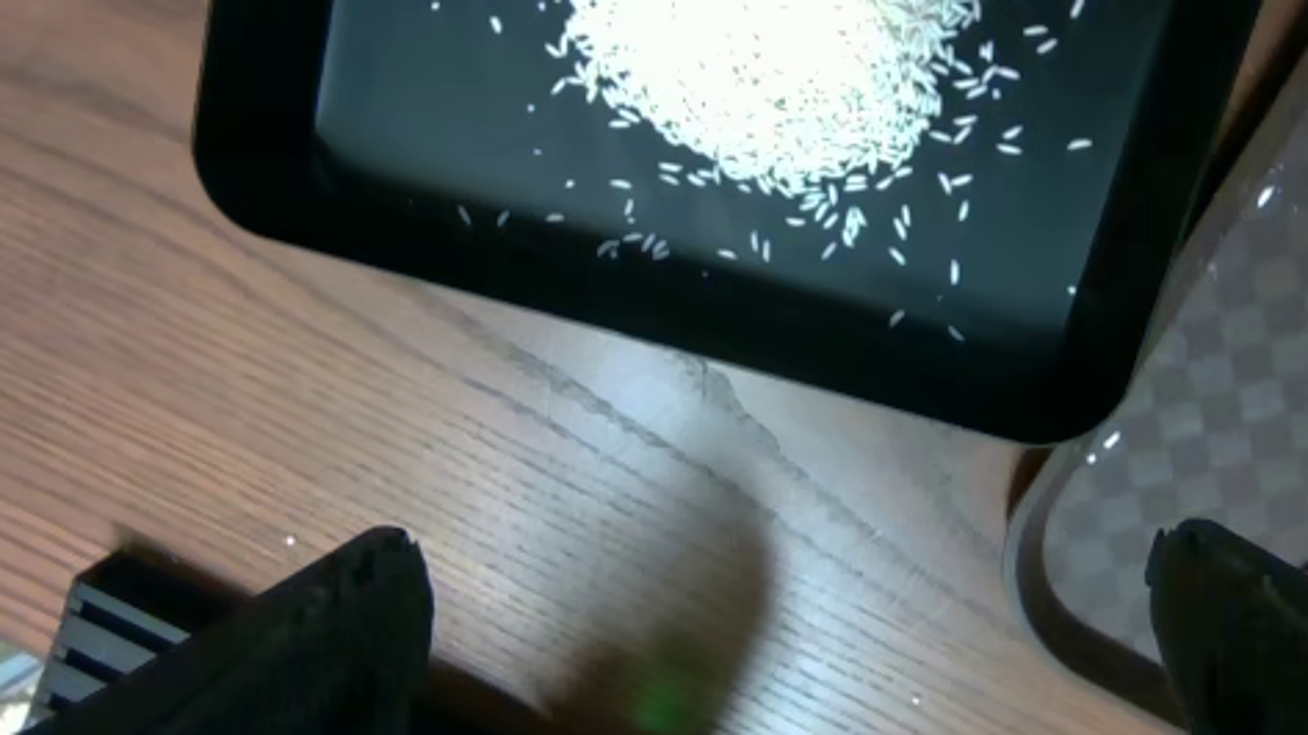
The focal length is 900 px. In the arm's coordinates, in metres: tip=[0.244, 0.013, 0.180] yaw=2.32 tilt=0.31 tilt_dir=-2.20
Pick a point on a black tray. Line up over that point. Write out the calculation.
Black tray: pixel (382, 128)
Going straight down, the gripper lands at: (816, 274)
Gap right in the image: about -0.139 m
Gap up in the image: about 0.045 m
Image right, in the arm's axes = (cos(yaw), sin(yaw)) = (cos(2.32), sin(2.32)) = (-0.681, 0.732)
Image up, in the arm's axes = (-sin(yaw), cos(yaw)) = (-0.732, -0.681)
Move = gap right * image right + gap up * image up = -0.139 * (-0.681, 0.732) + 0.045 * (-0.732, -0.681) = (0.062, -0.132) m
Goal = tip + move = (0.244, 0.013) + (0.062, -0.132) = (0.306, -0.119) m
Length of the move = sqrt(0.062^2 + (-0.132)^2) = 0.146 m
Already lined up (within 0.02 m)? 0.146 >= 0.02, so no
